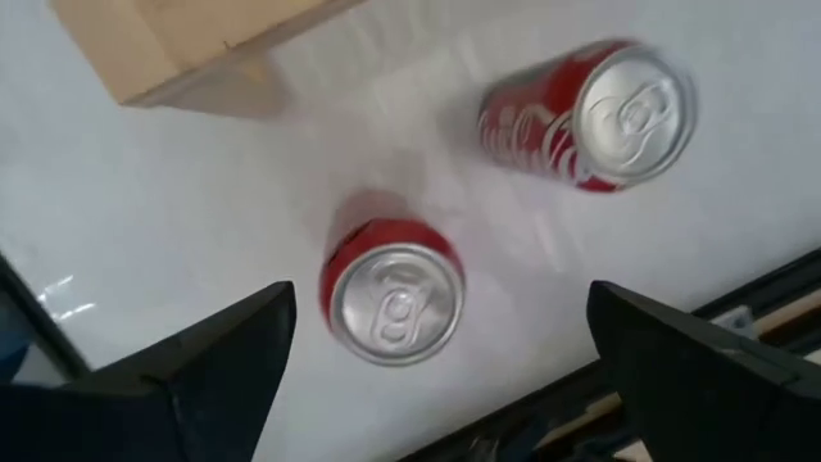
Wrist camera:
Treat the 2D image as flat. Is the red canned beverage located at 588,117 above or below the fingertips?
Above
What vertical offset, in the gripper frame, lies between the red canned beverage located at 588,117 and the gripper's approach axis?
Up 4.0cm
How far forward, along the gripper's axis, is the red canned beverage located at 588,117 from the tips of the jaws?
7.4cm
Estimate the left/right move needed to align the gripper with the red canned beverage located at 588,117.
Right 6.0cm
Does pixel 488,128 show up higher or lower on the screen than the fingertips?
Higher
